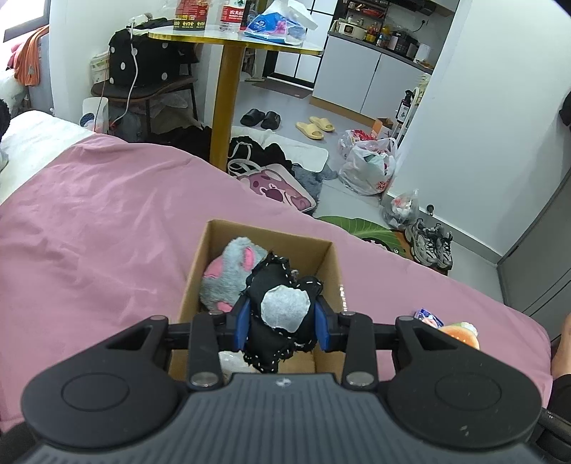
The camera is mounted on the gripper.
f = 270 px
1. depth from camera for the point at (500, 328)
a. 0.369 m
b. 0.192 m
a.
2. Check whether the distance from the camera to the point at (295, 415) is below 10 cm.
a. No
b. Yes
b.
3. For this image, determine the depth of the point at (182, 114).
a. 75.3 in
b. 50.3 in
b.
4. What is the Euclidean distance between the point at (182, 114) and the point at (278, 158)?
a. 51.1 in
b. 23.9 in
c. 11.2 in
b.
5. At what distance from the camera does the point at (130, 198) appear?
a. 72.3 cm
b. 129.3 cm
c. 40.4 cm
c.
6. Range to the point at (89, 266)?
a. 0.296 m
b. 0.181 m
a.
